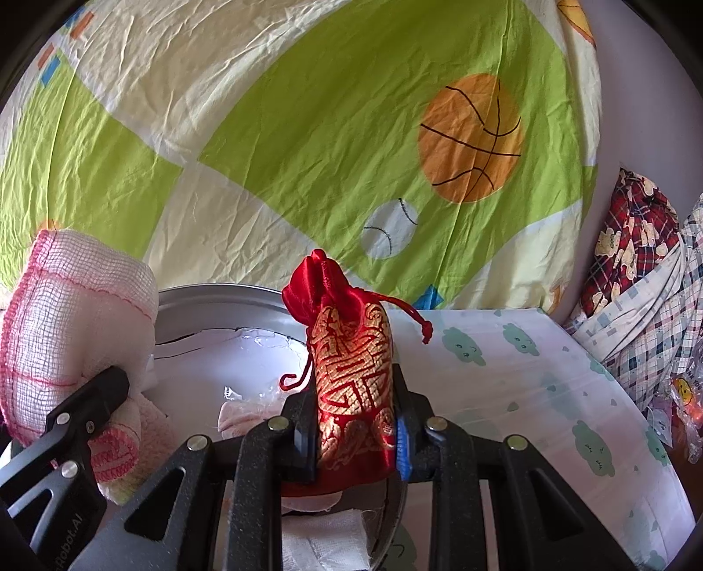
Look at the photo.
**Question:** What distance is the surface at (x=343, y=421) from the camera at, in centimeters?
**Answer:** 7.8

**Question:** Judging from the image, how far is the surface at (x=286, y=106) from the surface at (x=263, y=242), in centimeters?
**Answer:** 14.7

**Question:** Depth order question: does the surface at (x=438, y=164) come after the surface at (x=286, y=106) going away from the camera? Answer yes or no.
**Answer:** yes

